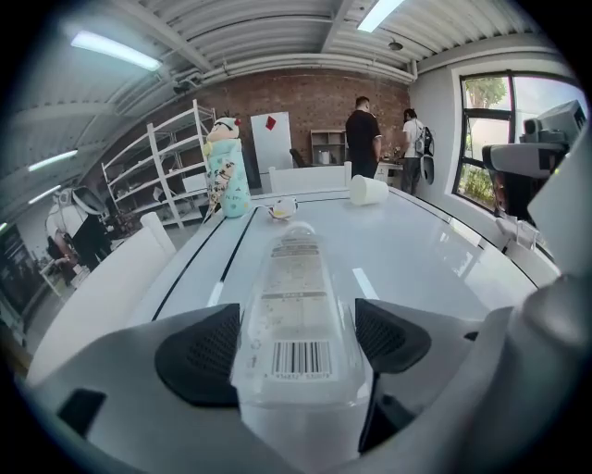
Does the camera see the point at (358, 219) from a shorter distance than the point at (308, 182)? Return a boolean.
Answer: true
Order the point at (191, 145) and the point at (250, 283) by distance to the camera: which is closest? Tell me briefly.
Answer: Should be the point at (250, 283).
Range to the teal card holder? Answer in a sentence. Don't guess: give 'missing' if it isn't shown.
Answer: missing
